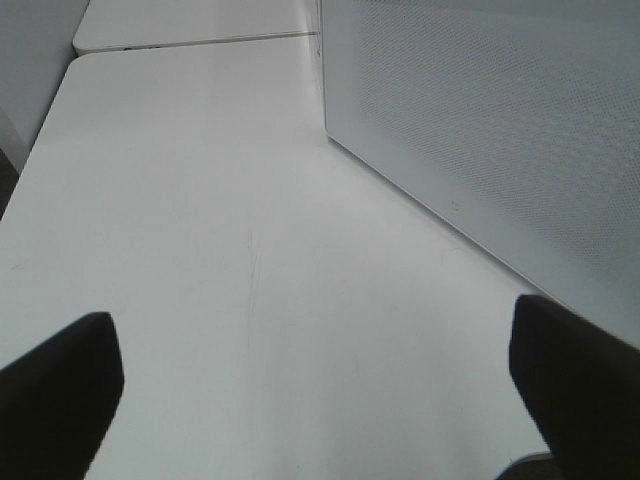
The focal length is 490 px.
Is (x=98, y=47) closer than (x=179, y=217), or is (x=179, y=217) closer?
(x=179, y=217)

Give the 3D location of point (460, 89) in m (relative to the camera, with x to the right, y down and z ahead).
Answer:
(0.103, -0.094, 0.360)

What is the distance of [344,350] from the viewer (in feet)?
1.28

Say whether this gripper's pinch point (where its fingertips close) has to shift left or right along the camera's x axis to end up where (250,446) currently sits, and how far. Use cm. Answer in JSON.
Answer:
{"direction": "left", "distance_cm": 4.7}

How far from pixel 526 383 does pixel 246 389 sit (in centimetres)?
29.3

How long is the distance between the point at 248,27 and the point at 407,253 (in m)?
0.45

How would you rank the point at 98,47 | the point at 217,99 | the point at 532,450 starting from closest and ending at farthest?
the point at 532,450
the point at 217,99
the point at 98,47

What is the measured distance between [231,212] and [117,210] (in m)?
0.12

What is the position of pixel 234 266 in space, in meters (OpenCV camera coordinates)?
(-0.076, 0.044, 0.449)

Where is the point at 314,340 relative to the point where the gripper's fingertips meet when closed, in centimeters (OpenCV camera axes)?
(-0.3, 6.7, 27.7)

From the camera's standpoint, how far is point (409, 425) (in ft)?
1.15

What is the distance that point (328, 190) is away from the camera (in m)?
0.50

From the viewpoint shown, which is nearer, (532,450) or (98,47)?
(532,450)

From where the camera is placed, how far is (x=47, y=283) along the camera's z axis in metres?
0.45

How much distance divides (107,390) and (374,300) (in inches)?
12.62

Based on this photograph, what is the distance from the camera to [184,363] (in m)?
0.39

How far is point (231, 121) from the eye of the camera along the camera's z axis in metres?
0.58

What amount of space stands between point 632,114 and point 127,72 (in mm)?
596

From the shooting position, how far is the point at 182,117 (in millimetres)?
595

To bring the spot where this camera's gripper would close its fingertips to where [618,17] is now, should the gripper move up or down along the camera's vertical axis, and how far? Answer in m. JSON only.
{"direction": "up", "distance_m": 0.134}

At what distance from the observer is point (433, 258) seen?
1.449 ft

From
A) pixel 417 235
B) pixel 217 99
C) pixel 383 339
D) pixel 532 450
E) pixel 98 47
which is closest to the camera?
pixel 532 450

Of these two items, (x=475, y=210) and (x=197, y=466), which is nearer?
(x=197, y=466)

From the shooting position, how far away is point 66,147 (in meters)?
0.57

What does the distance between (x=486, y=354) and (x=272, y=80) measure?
0.42 m

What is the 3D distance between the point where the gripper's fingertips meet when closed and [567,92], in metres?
0.25

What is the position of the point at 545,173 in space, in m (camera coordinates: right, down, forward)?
(0.155, -0.030, 0.338)
